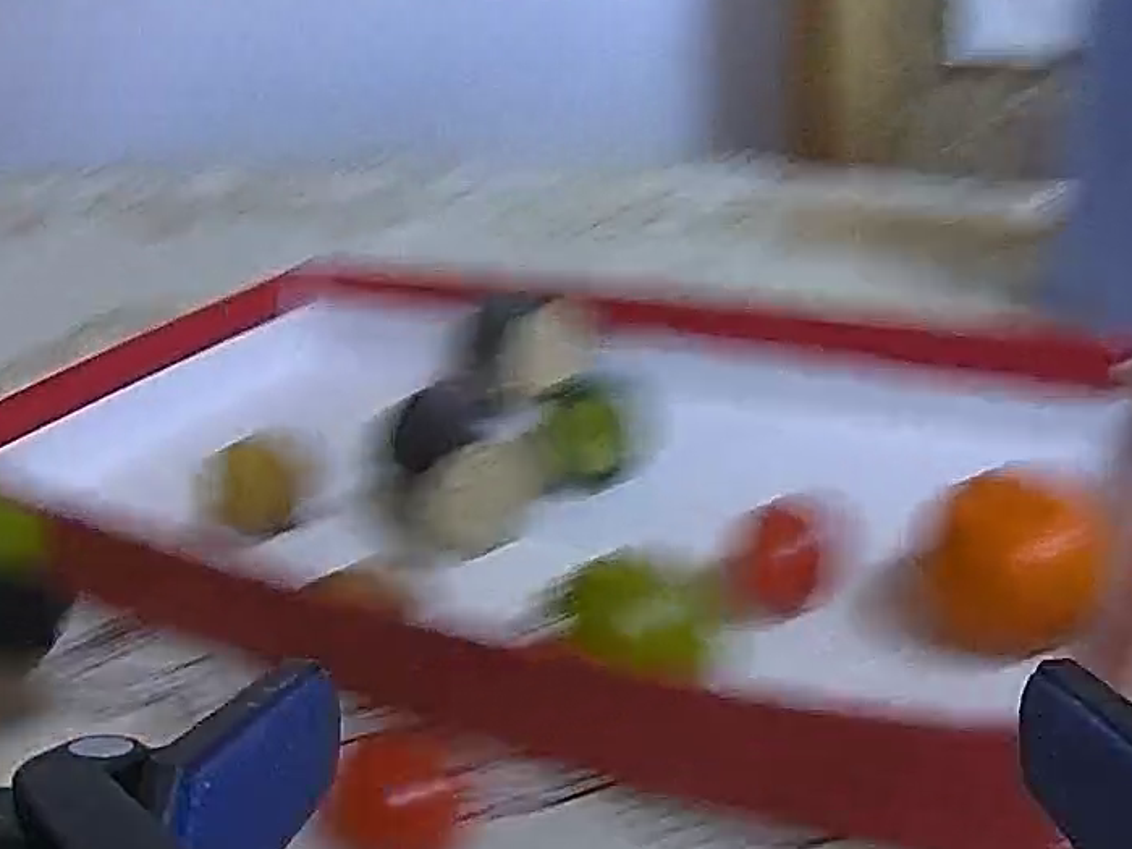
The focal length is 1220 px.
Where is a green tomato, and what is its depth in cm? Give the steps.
Location: (634, 612)
Endpoints: (558, 588), (717, 637)
Size in the image = √((717 − 558)² + (637 − 588)²) = 166 px
Real size ≈ 3.3 cm
Depth = focal length × real size / size in the image = 1220 × 3.3 / 166 = 24.3 cm
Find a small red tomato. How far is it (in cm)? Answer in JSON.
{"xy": [401, 794], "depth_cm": 19.8}
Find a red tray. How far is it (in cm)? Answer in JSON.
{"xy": [833, 722], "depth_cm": 19.4}
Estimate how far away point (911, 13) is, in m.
0.936
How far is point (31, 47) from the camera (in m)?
1.075
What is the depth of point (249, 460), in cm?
30.7
